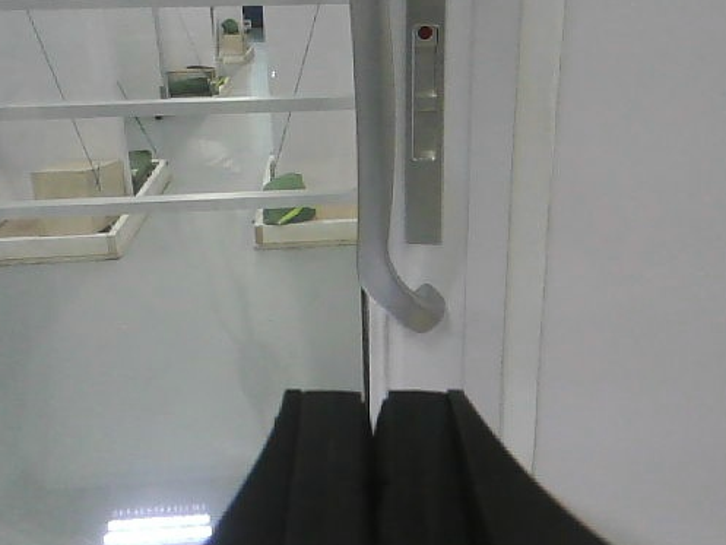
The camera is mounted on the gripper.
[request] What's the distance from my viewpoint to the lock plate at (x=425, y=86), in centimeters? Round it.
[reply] around 47 centimeters
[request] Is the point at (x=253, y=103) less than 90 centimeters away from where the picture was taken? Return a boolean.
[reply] true
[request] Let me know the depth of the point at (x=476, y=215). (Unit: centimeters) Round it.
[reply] around 51 centimeters
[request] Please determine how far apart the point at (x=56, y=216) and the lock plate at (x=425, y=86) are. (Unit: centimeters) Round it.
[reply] around 28 centimeters
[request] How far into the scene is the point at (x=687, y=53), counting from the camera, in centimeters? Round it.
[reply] around 50 centimeters
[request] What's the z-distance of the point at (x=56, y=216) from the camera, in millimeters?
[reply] around 523 millimeters
